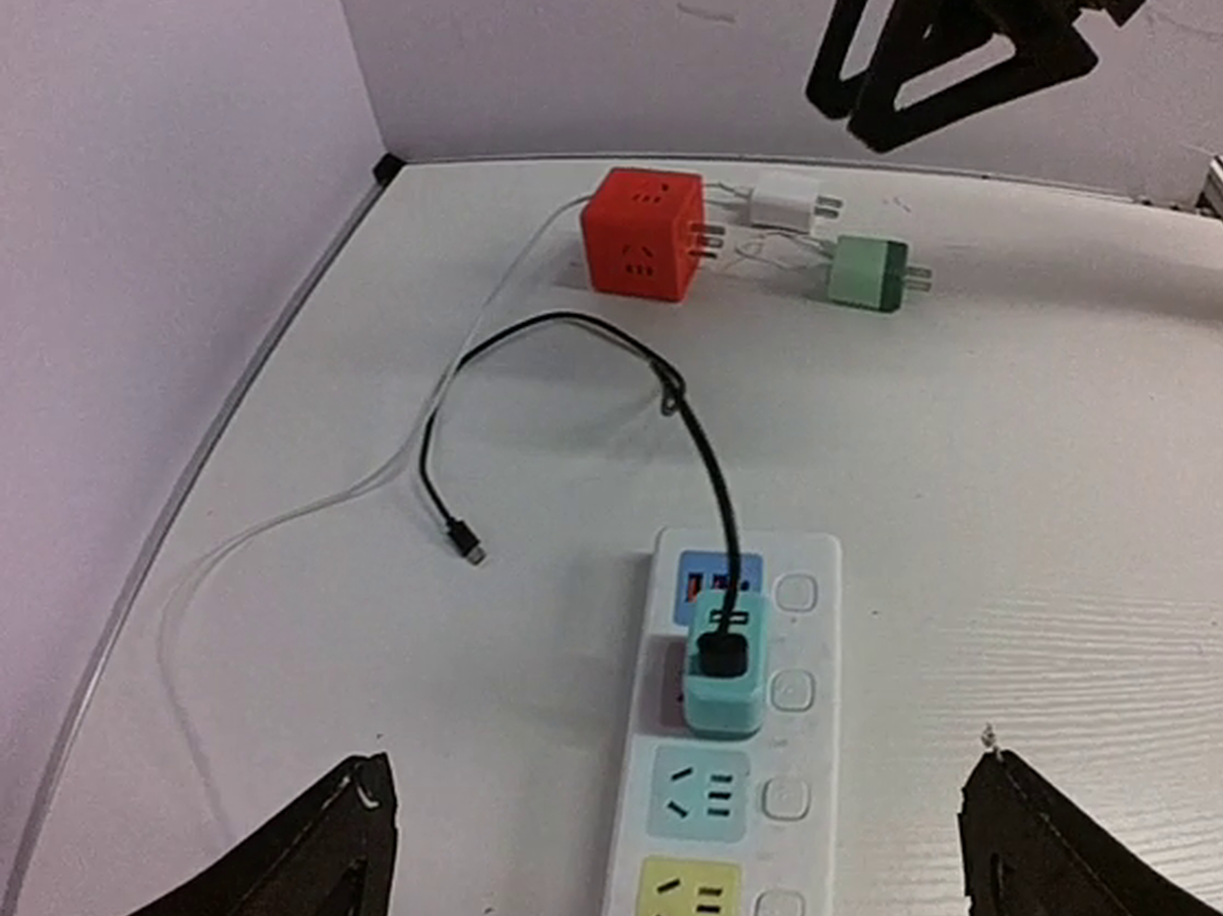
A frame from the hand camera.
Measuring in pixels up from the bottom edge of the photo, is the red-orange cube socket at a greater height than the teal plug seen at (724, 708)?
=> yes
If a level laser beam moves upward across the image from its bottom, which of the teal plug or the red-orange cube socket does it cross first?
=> the teal plug
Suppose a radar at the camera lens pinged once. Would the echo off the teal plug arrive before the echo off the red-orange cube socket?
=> yes
